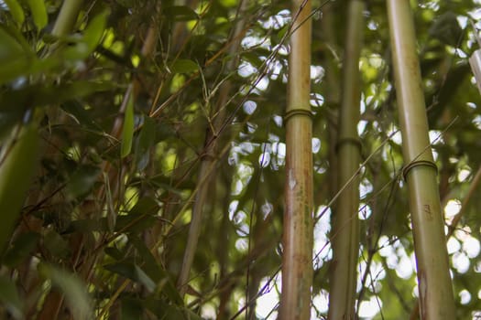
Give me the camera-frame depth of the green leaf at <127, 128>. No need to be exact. 117 centimetres
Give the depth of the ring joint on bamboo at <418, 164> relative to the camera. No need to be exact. 133 centimetres
